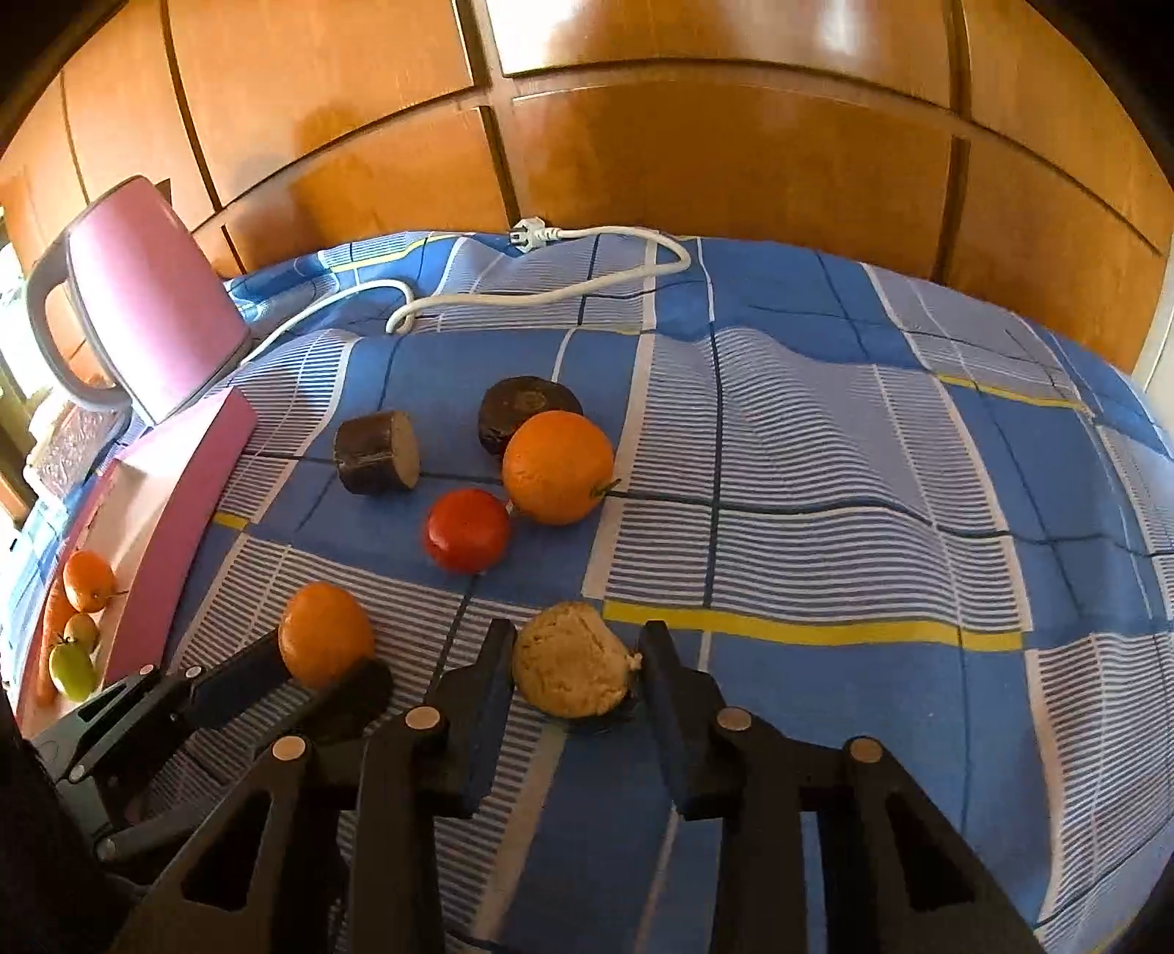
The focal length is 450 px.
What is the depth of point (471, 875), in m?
0.09
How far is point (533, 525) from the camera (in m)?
0.16
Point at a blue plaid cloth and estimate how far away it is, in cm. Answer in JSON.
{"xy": [886, 505], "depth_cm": 14.1}
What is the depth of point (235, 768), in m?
0.11
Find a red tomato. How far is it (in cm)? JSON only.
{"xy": [467, 528], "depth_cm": 14.1}
